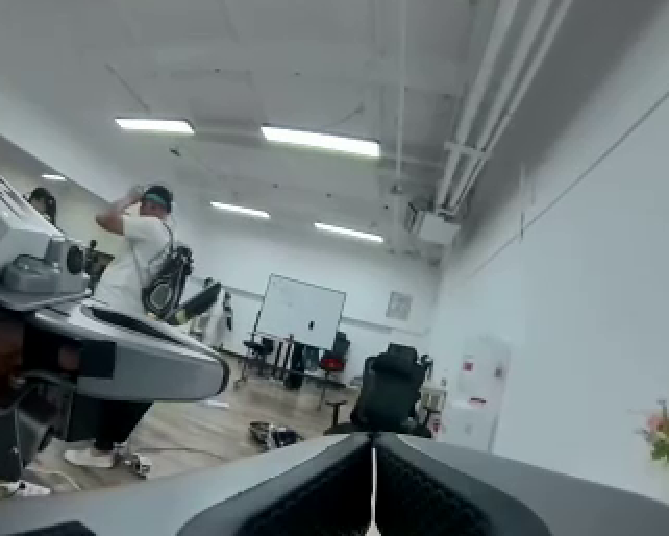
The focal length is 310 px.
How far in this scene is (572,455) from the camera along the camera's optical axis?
88.3 cm

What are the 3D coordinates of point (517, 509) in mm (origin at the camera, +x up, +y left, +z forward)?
(-57, -41, 54)

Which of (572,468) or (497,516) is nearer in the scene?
(497,516)

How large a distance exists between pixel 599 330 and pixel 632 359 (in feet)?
0.816

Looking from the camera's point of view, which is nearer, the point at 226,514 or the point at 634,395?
the point at 226,514

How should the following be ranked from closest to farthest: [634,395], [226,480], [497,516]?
[497,516] → [226,480] → [634,395]

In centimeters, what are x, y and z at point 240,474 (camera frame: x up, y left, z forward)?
(-5.9, 2.9, 8.1)

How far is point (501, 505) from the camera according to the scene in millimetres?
57

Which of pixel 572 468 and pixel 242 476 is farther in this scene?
pixel 572 468

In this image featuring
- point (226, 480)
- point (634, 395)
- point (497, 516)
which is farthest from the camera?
point (634, 395)

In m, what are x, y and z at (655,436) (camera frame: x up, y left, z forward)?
(-0.469, -0.850, 0.521)

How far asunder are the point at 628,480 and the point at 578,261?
3.257 feet

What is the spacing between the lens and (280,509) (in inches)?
2.69

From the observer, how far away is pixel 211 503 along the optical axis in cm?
6.8

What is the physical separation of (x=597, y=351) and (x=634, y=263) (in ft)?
1.212

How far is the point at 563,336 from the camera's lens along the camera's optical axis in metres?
1.222

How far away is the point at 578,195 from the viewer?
4.298 feet

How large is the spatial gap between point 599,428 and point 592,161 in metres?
1.220

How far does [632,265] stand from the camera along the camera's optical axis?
0.820m

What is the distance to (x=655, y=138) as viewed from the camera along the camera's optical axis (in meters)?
0.740

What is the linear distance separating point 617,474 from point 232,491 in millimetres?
1166

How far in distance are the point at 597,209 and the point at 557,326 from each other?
60.5 cm

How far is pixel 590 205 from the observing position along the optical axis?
117.8cm
